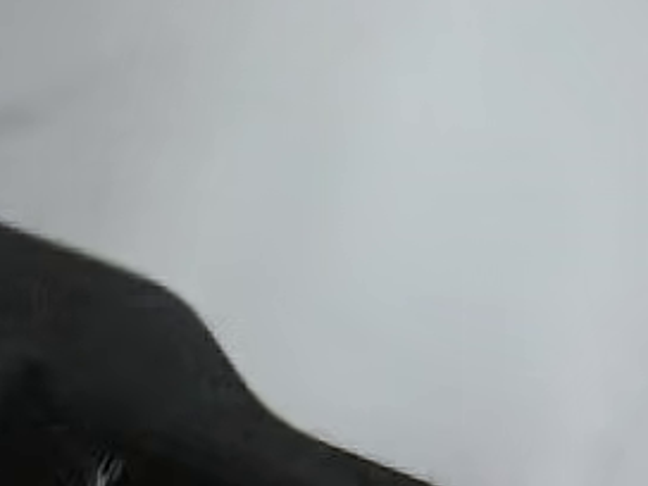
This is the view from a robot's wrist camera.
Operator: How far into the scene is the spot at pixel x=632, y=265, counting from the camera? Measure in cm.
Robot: 34.0
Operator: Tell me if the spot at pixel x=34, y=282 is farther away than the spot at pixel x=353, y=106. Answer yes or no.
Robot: yes
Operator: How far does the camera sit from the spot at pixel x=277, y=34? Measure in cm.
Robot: 36.7
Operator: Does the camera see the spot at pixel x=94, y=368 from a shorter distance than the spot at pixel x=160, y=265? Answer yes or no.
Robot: no
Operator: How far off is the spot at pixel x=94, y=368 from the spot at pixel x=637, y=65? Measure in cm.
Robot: 85.6
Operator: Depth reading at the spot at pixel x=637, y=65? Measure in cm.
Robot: 35.2
